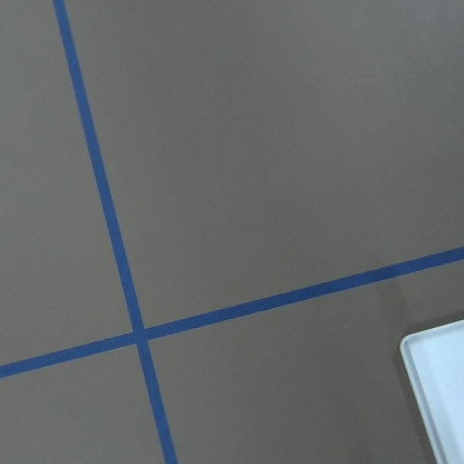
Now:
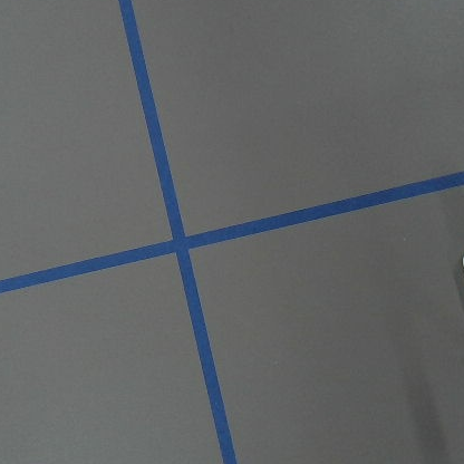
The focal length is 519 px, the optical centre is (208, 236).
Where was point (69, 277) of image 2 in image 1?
[38, 369]
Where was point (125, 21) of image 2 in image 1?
[87, 133]
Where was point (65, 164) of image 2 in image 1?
[34, 264]
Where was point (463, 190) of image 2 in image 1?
[397, 280]
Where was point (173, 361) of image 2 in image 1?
[135, 447]
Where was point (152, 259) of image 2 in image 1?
[114, 350]
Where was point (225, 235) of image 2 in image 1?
[181, 327]
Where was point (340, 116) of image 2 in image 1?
[283, 215]
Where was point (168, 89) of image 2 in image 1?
[127, 193]
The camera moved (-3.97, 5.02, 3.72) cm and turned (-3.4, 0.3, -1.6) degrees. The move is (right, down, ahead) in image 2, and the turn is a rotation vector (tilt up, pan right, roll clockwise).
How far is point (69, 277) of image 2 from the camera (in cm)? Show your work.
Same point in image 1: (38, 369)
Lens distortion: small
Without the rotation = (38, 369) rotated by (3.4, -0.3, 1.6) degrees = (34, 332)
Parallax in y = 332 − 277 = 55 px
Pixels from centre = 332 − 236 = 96 px
Depth = (focal length × move down − pixels from centre × move ahead) / parallax = (519 × 5.02 − 96 × 3.72) / 55 = (2605.38 − 357.12) / 55 = 2248.26 / 55 = 40.9 cm
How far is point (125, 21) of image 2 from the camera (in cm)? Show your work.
Same point in image 1: (87, 133)
Lens distortion: small
Without the rotation = (87, 133) rotated by (3.4, -0.3, 1.6) degrees = (86, 97)
Parallax in y = 97 − 21 = 76 px
Pixels from centre = 97 − 236 = -139 px
Depth = (focal length × move down − pixels from centre × move ahead) / parallax = (519 × 5.02 − (-139) × 3.72) / 76 = (2605.38 − (-517.08)) / 76 = 3122.46 / 76 = 41.1 cm
